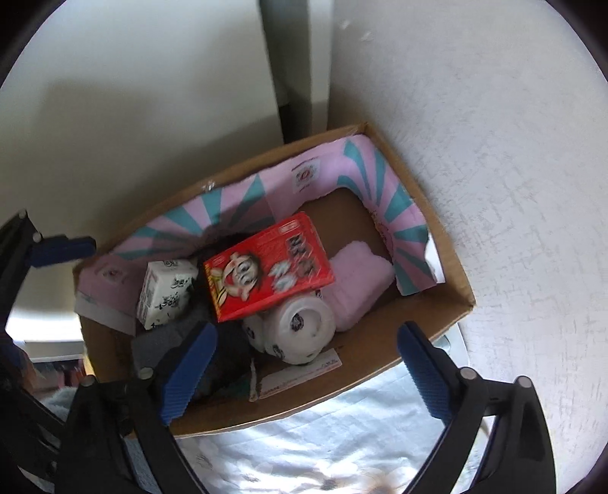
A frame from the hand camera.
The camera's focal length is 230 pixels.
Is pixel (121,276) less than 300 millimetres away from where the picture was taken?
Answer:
Yes.
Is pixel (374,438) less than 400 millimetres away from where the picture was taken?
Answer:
Yes.
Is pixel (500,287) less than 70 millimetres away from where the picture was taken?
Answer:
No.
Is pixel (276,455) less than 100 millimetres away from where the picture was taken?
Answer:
No.
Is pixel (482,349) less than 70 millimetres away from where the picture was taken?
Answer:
No.
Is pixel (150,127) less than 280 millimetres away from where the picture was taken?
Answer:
Yes.
